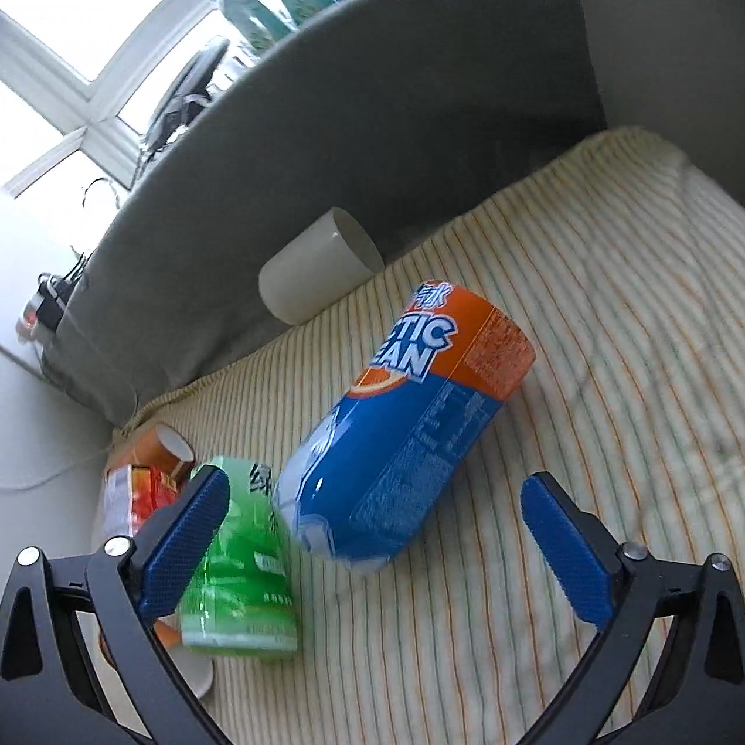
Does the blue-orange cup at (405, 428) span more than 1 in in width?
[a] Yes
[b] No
a
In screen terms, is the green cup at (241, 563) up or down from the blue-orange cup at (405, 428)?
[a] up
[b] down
b
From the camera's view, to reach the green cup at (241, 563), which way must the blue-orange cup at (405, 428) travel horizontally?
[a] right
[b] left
b
